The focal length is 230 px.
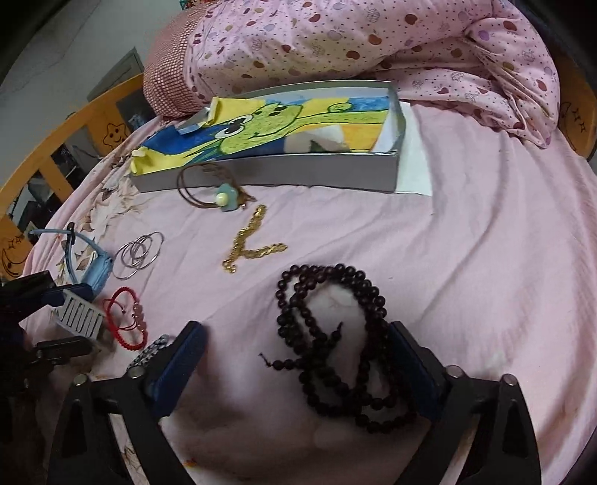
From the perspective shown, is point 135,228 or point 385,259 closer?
point 385,259

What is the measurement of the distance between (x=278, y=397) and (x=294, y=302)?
0.170 ft

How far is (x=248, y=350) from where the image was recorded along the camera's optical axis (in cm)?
11.5

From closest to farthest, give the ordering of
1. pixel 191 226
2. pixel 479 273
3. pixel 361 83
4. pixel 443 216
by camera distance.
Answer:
pixel 479 273
pixel 443 216
pixel 191 226
pixel 361 83

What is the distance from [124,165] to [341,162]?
471mm

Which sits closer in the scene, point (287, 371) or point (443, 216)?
point (287, 371)

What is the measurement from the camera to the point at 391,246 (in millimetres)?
129

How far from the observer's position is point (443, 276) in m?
0.11

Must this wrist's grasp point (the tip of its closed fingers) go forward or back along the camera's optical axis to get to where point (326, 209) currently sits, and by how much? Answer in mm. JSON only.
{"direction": "forward", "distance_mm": 35}

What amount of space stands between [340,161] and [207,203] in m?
0.13

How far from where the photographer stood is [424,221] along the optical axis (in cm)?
13.3

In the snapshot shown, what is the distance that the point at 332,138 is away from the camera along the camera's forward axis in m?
0.14

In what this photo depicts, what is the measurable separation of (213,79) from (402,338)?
502 millimetres

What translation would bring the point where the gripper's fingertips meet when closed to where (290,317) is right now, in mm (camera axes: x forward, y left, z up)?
(-10, 3, 6)

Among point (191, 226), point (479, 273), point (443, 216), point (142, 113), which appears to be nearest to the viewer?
point (479, 273)

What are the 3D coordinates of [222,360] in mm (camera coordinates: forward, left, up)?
(114, 40, -56)

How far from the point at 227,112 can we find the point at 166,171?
0.23m

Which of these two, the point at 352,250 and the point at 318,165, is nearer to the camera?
the point at 352,250

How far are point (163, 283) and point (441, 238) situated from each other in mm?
202

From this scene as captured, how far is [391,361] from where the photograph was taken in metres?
0.09

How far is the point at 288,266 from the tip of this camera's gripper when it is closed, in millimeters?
35

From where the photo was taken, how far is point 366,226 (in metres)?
0.14

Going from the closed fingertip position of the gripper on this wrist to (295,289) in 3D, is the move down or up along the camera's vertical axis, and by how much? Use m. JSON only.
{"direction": "up", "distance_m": 0.019}

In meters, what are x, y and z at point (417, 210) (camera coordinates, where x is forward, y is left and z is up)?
(0.140, -0.085, 0.034)

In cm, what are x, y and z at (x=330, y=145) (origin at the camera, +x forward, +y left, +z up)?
(14.5, -2.5, 7.9)

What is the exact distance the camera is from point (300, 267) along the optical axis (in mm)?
138

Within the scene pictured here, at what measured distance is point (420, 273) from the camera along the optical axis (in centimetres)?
11.3
